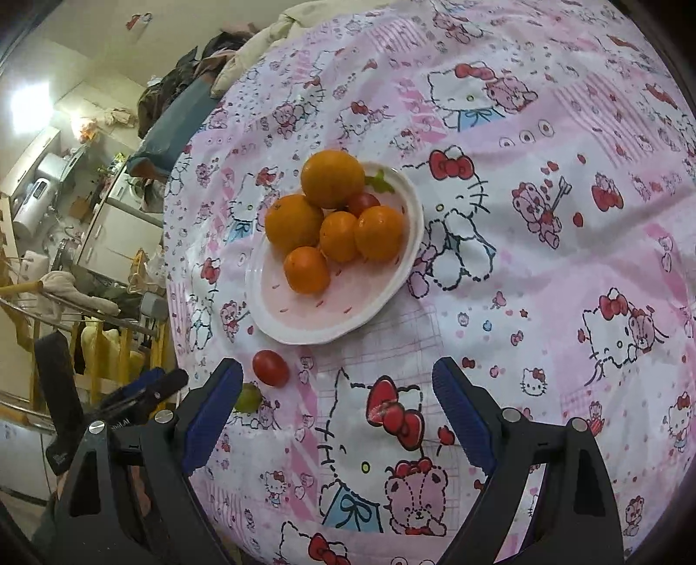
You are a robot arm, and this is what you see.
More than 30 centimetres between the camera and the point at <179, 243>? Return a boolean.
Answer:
true
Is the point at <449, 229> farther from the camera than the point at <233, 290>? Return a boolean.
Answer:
false
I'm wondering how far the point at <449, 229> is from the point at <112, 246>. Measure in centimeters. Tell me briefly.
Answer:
About 262.6 centimetres, straight-line.
